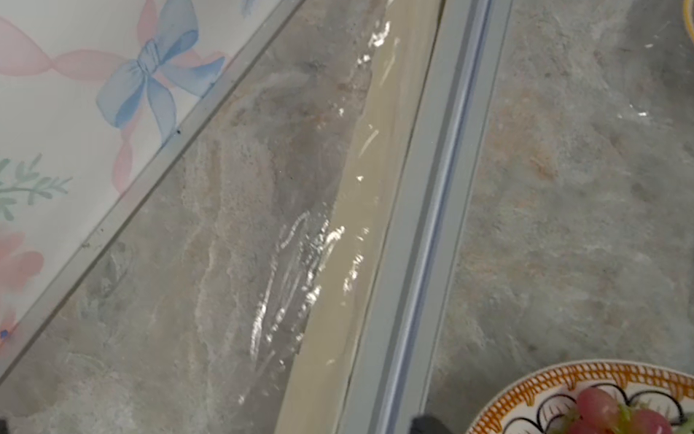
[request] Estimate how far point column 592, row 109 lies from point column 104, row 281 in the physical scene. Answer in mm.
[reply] Roughly 437 mm
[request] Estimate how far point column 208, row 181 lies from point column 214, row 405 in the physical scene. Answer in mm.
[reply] Roughly 185 mm
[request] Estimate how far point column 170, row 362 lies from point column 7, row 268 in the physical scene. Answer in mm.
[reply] Roughly 164 mm
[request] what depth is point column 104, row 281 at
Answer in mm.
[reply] Roughly 401 mm
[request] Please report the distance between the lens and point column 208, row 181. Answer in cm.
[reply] Roughly 44.8 cm
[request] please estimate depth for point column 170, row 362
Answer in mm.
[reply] Roughly 369 mm
